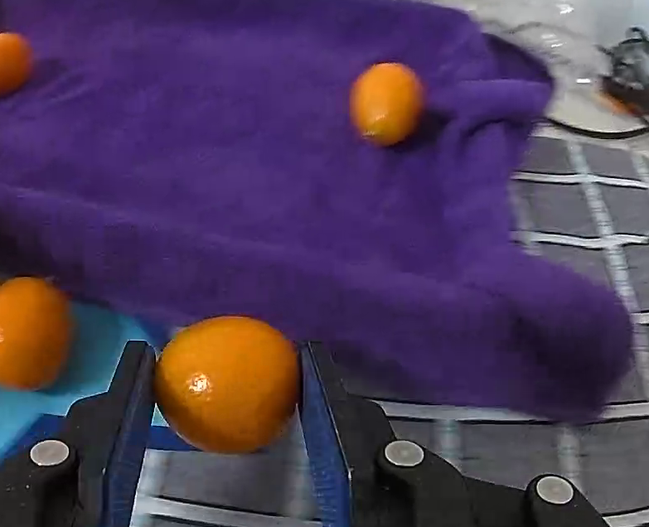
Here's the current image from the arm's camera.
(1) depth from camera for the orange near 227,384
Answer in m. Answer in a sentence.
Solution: From the viewpoint of this photo, the orange near 227,384 is 0.098m away.
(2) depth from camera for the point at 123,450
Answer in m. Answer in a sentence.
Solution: From the viewpoint of this photo, the point at 123,450 is 0.077m away.
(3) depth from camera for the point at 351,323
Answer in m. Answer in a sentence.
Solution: From the viewpoint of this photo, the point at 351,323 is 0.142m away.
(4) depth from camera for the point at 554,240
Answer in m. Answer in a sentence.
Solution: From the viewpoint of this photo, the point at 554,240 is 0.204m away.
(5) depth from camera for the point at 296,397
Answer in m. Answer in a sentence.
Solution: From the viewpoint of this photo, the point at 296,397 is 0.109m away.
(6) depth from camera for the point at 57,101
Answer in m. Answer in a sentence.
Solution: From the viewpoint of this photo, the point at 57,101 is 0.224m away.
